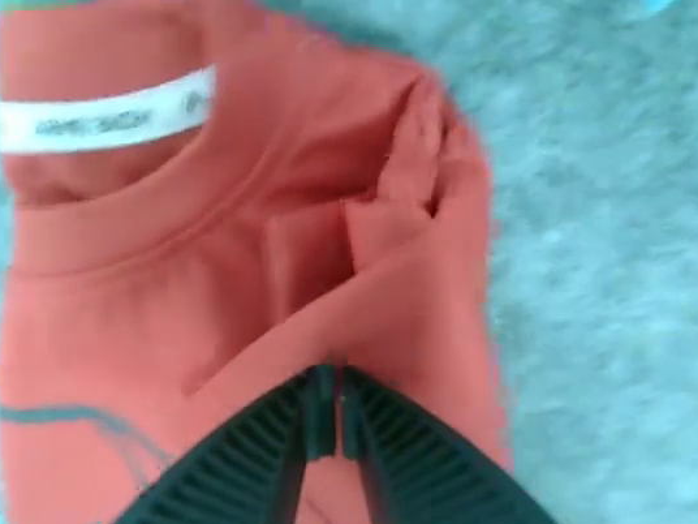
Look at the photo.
The distance between the lens and the white neck label located at [102, 114] is 0.127 meters.
From the camera's viewpoint, the farther of the point at [550, 342] and the point at [300, 129] is the point at [550, 342].
In the real scene, the point at [240, 103] and the point at [115, 280] are separated by 0.049 meters, point to point.
The distance between the camera and the point at [240, 103] comes out to 0.112 meters.
From the point at [307, 110] to the white neck label located at [102, 114] it is 0.046 meters.
The estimated depth of the point at [507, 398] from the camera is 0.148 meters.
